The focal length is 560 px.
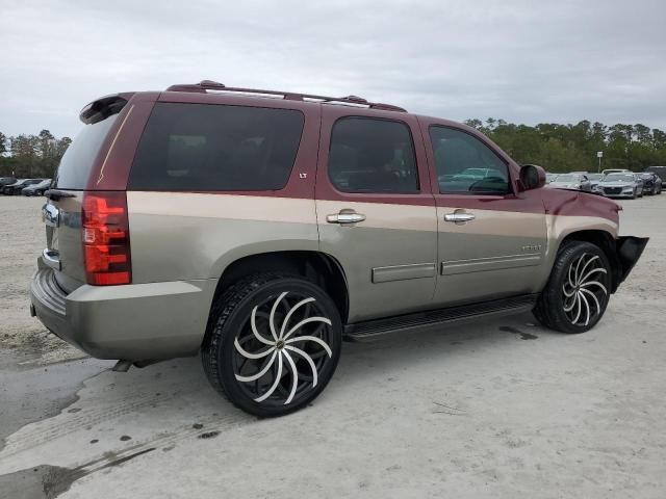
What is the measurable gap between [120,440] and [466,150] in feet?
9.83

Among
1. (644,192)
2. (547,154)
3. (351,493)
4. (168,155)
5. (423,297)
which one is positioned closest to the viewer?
(351,493)

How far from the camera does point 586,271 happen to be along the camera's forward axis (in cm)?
482

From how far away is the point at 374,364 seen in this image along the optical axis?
4.09 m

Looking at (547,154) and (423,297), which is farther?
(547,154)

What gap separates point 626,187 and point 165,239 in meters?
29.4

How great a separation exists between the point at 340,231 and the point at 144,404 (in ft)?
5.25

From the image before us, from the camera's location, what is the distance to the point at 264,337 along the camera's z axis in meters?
3.17

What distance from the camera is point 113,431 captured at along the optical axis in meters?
3.06

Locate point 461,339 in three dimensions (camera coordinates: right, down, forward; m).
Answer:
(1.07, 0.75, 4.66)

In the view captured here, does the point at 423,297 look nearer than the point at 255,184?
No

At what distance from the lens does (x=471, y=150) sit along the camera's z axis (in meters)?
4.20

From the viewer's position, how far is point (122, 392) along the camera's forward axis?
3.62m

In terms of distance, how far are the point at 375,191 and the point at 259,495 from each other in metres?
1.91

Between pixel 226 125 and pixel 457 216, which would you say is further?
pixel 457 216

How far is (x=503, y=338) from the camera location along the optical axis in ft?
15.4

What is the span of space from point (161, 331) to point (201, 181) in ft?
2.63

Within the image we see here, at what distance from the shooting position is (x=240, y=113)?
3170 mm

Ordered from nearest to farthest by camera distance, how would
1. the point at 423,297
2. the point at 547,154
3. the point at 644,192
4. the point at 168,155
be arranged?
the point at 168,155 < the point at 423,297 < the point at 644,192 < the point at 547,154

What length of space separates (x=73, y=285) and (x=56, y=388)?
1.18 meters

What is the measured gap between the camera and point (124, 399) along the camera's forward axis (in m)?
3.49

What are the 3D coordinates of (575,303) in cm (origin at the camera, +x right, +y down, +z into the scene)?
(207, 46, 477)

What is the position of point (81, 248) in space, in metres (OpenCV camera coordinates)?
(-1.23, 0.00, 2.74)
